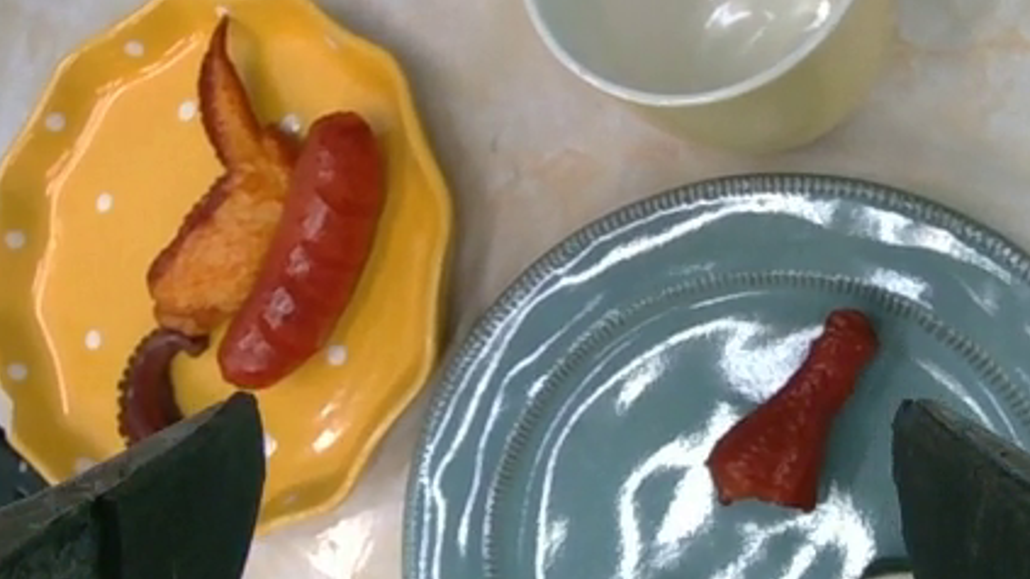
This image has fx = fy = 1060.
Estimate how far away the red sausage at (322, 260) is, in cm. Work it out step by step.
Physical size ≈ 2.8 cm
Edges: (273, 240), (358, 275)
Size in pixels = √((358 − 273)² + (275 − 240)²) = 92 px
Distance from the camera = focal length × physical size ÷ size in pixels = 1060 × 2.8 ÷ 92 = 32.3 cm
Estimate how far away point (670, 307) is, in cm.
31.0
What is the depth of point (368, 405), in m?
0.343
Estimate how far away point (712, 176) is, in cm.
32.3
